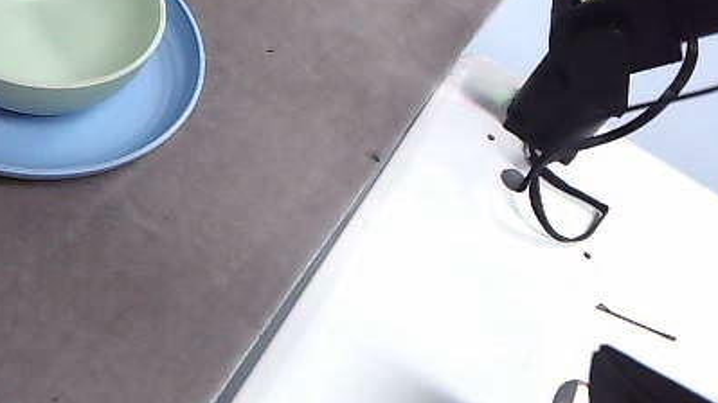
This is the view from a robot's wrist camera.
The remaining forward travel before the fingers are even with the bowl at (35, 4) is four hundred nine millimetres.
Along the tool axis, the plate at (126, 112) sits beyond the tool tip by three hundred sixty-seven millimetres.
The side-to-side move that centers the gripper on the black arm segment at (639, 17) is one hundred ninety-nine millimetres right.
